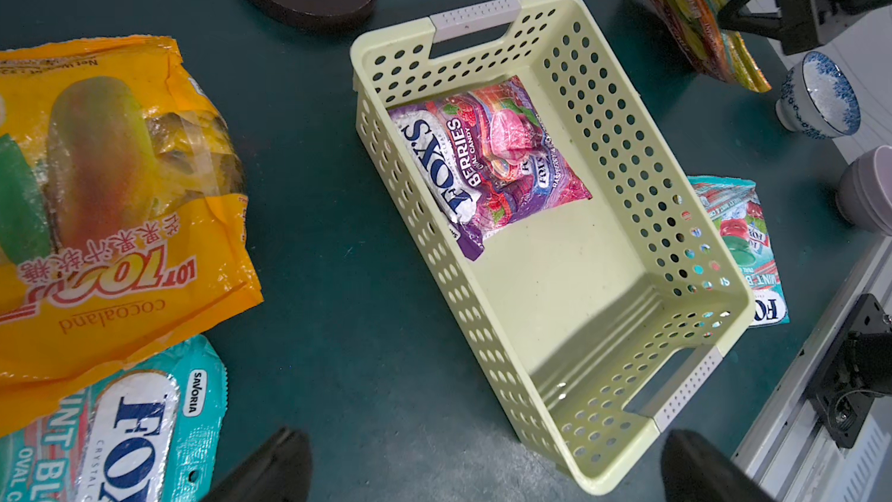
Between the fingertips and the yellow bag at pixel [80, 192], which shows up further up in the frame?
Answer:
The yellow bag at pixel [80, 192]
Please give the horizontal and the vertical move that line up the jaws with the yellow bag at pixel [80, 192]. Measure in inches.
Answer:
Left 7.9 inches and up 0.5 inches
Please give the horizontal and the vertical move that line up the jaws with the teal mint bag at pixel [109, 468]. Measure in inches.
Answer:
Left 7.3 inches and down 3.9 inches
